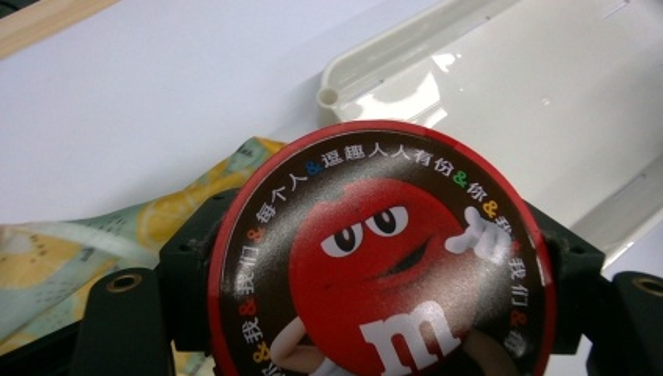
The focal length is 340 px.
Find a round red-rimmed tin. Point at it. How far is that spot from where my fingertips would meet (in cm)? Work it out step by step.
Where the fingertips would meet: at (360, 210), depth ~ 11.4 cm
Round red-rimmed tin: at (369, 173), depth ~ 7.2 cm
Forward = object depth - fingertip depth = 7.2 - 11.4 = -4.2 cm
Right of the fingertips ~ -0.2 cm
Down from the fingertips ~ -1.1 cm
Straight-line distance = sqrt(forward**2 + right**2 + down**2) = sqrt((-4.2)**2 + (-0.2)**2 + (-1.1)**2) = 4.3 cm
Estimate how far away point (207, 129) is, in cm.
26.1
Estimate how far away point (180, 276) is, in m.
0.069
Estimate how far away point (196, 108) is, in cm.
26.6
